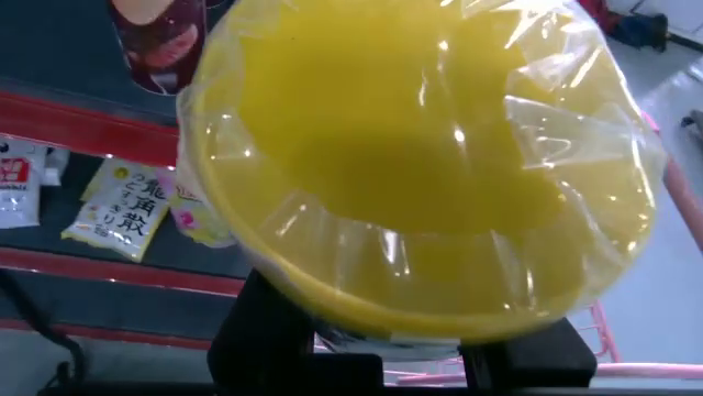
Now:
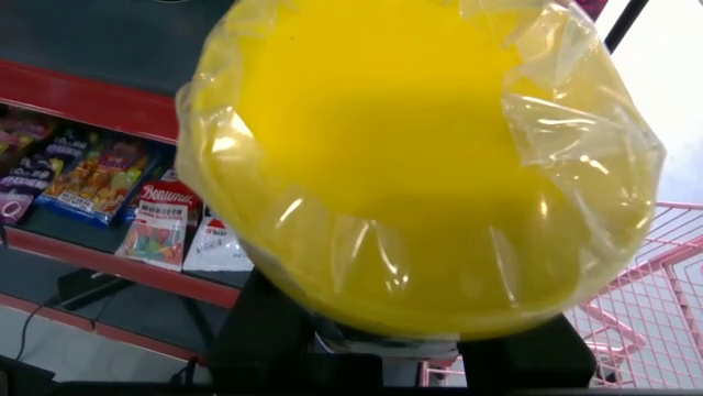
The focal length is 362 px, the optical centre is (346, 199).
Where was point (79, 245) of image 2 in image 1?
out of view
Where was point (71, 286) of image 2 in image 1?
out of view
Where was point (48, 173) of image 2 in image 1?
out of view
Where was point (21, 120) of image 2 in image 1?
out of view
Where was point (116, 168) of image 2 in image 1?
out of view
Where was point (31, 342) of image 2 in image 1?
out of view
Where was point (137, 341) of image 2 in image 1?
out of view
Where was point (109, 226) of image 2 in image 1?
out of view
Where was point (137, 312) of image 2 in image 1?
out of view
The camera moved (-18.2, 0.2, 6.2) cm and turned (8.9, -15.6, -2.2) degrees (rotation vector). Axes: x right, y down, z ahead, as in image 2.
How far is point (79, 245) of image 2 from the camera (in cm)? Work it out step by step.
Match in image 1: out of view, so can't triangulate
Depth by eye ≈ 66.4 cm
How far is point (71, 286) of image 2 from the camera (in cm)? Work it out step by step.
Match in image 1: out of view, so can't triangulate
Depth by eye ≈ 97.6 cm
